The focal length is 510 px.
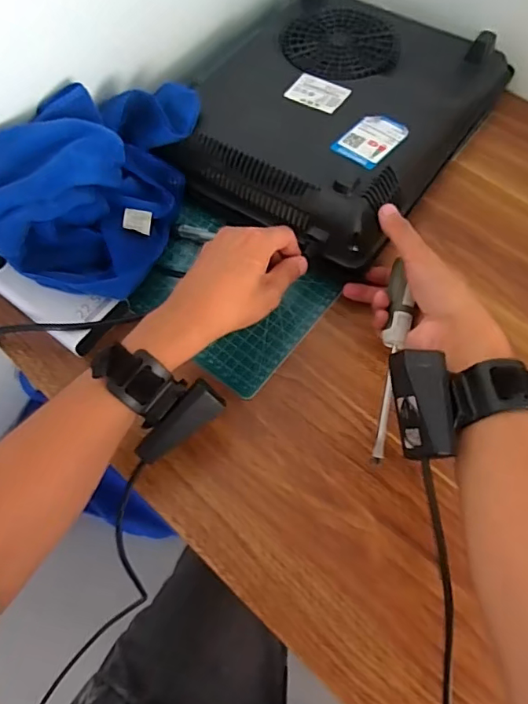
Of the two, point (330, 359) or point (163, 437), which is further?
point (330, 359)

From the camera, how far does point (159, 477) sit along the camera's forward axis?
1.376ft

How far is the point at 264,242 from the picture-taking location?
38.9 cm

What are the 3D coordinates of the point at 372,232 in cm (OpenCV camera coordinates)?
(9.5, -10.6, 45.7)

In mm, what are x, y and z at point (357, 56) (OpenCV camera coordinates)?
(97, -307, 533)

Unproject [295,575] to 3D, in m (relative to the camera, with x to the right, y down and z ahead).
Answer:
(0.023, 0.168, 0.393)

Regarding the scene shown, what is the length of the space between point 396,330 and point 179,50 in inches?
15.55

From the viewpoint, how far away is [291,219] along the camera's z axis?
1.551 feet

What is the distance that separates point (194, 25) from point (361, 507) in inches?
20.86

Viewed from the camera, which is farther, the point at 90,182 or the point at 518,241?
the point at 518,241

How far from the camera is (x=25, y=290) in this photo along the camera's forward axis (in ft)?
1.509

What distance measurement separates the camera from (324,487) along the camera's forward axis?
420mm

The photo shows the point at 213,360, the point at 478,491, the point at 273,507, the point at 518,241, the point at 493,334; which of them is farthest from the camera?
the point at 518,241

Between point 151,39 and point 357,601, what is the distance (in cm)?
58.3

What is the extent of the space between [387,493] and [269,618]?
0.430 feet

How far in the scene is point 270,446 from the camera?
1.427 feet

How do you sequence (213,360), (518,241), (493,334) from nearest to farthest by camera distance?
1. (493,334)
2. (213,360)
3. (518,241)

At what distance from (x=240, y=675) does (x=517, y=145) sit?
0.621m

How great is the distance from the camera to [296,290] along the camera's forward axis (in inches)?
19.45

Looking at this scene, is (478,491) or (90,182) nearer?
(478,491)

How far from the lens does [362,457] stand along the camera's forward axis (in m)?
0.431

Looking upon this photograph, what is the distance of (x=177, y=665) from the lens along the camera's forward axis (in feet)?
1.624

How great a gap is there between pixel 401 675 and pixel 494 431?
0.605 feet
